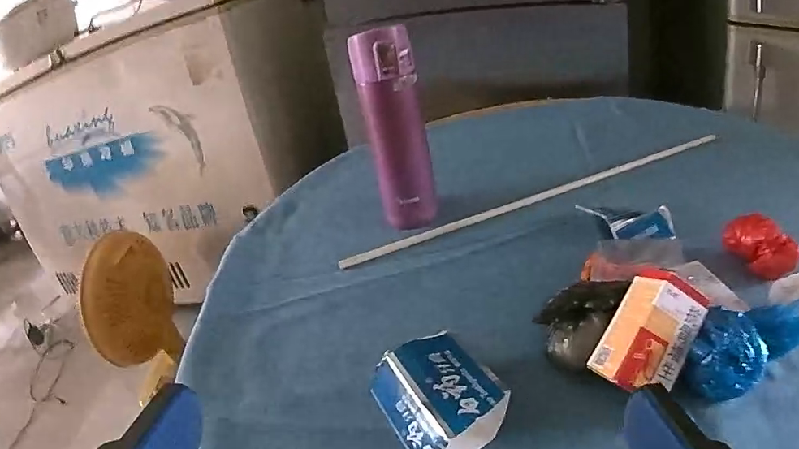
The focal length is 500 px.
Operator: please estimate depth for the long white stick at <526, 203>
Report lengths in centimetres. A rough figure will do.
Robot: 58 centimetres, roughly.
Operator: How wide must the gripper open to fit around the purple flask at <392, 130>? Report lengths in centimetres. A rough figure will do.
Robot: Approximately 6 centimetres.
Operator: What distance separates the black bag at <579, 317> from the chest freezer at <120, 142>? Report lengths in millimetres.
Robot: roughly 1225 millimetres
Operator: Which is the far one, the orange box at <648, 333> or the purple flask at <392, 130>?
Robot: I'd go with the purple flask.
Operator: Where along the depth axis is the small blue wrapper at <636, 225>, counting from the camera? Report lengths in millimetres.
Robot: It's about 478 millimetres away.
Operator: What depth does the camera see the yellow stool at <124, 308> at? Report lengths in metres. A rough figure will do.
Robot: About 1.05 metres from the camera.
